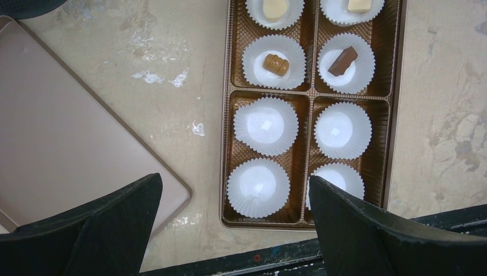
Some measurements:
Input: What distance separates the brown tray at (313,30) from the camera? Reply in plain English.
Output: The brown tray at (313,30) sits 28.2 cm from the camera.
Input: In this picture, the brown tray at (313,30) is left of the gripper or right? Reply in plain English.
Output: Measured against the claw, the brown tray at (313,30) lies right.
